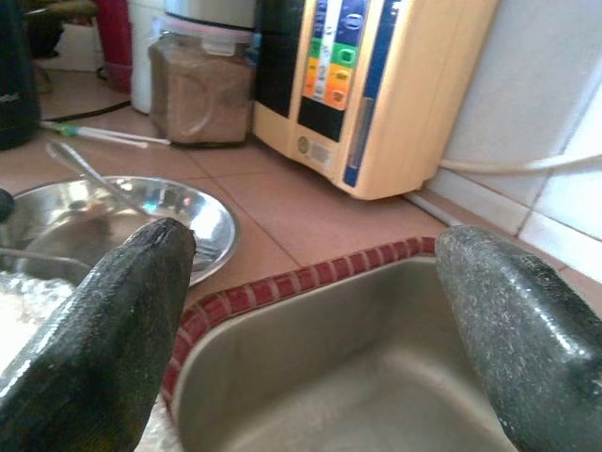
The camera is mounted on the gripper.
Guess how far point (310, 428) is from the lens.
1. 353 mm
2. 191 mm
3. 655 mm
=> 1
Compare the depth of point (13, 15) and point (49, 293); which is closer to the camera?
1. point (13, 15)
2. point (49, 293)
=> 2
distance from camera to point (152, 76)?
1. 485 mm
2. 224 mm
3. 103 mm
=> 1
Depth estimate for point (314, 110), please.
1. 1679 mm
2. 201 mm
3. 408 mm
4. 828 mm
=> 3
what is distance of point (180, 308) to the camera
1. 187 mm
2. 88 mm
=> 2
Tell me how far into the scene point (534, 93) sits, measured from the camera.
1. 1703 mm
2. 815 mm
3. 390 mm
4. 187 mm
=> 3
